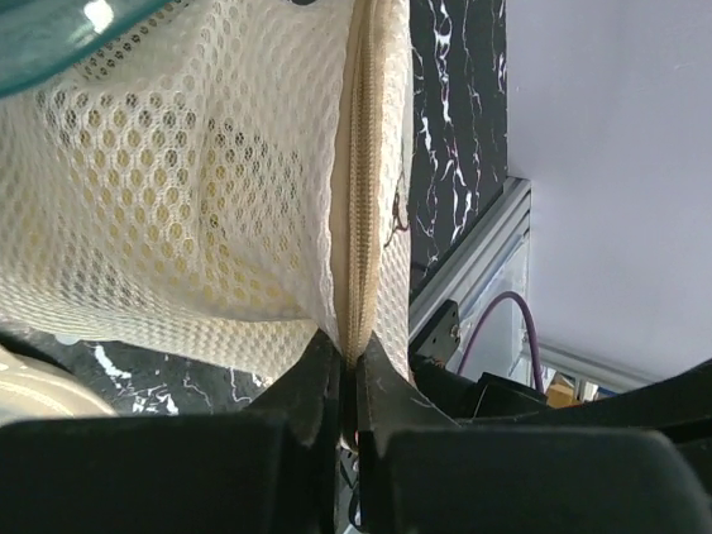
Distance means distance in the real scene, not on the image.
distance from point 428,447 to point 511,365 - 30.3 inches
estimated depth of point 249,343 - 6.5 inches
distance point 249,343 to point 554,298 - 24.9 inches
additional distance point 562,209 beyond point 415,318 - 5.8 inches
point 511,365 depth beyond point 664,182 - 9.2 inches
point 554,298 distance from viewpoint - 27.9 inches
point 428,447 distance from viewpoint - 1.3 inches
